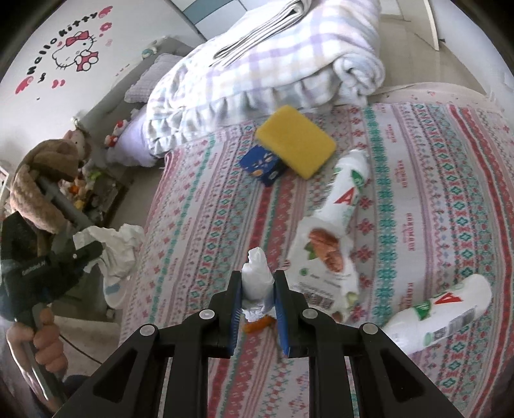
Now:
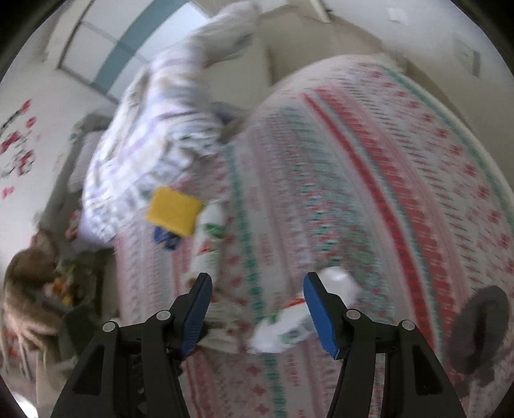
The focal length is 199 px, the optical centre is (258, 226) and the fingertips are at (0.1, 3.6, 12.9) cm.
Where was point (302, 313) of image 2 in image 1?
[456, 313]
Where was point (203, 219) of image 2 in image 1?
[350, 164]
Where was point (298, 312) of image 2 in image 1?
[452, 311]
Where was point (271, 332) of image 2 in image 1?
[416, 327]
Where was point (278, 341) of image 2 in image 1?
[422, 339]
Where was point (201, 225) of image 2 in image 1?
[346, 169]
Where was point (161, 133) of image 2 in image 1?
[327, 51]
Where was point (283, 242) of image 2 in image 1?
[429, 231]
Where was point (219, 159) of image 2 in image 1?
[356, 116]
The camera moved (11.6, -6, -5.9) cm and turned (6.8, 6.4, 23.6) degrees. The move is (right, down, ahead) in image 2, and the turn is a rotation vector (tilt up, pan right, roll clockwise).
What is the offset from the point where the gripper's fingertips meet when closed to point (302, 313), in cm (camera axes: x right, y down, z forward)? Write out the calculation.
In image 1: (456, 313)
Lens distortion: too large to triangulate
Depth ~ 15.2 cm
Right of the camera ~ 3.6 cm
Down from the camera ~ 7.3 cm
Offset = (right, down, depth) - fingertips = (3.6, 7.3, 15.2) - (0.1, 3.6, 12.9) = (3.5, 3.7, 2.3) cm
Between the fingers? no
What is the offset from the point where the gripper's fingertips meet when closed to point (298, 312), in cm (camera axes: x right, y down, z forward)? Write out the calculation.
In image 1: (452, 311)
Lens distortion: too large to triangulate
Depth ~ 15.4 cm
Right of the camera ~ 3.3 cm
Down from the camera ~ 7.3 cm
Offset = (right, down, depth) - fingertips = (3.3, 7.3, 15.4) - (0.1, 3.6, 12.9) = (3.2, 3.7, 2.5) cm
Between the fingers? no
